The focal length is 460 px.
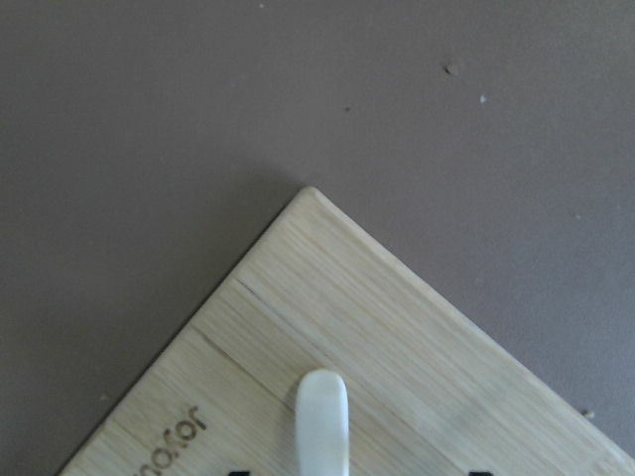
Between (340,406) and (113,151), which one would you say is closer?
(340,406)

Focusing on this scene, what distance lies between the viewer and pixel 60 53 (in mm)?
173

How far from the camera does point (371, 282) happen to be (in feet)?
0.514

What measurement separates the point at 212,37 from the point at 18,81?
77mm

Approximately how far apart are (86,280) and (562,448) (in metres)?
0.184

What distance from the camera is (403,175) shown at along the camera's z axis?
0.560ft

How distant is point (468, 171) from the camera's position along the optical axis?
0.557ft

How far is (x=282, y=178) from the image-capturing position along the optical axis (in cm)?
17.2

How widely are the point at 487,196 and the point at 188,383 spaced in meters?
0.127

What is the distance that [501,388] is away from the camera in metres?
0.157

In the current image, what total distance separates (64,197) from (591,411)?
21.7cm

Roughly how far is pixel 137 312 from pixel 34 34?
0.370 feet

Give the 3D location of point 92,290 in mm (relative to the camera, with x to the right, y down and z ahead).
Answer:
(-88, 21, 178)

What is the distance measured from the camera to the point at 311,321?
0.157 m

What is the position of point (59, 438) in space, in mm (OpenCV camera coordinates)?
(-103, 80, 181)

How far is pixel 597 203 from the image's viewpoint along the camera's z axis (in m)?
0.169

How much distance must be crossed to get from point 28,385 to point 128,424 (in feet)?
0.169

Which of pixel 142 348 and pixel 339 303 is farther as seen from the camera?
pixel 142 348

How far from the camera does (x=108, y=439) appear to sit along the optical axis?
6.41 inches

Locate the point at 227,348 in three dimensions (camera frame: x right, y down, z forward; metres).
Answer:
(-0.032, 0.039, 0.159)
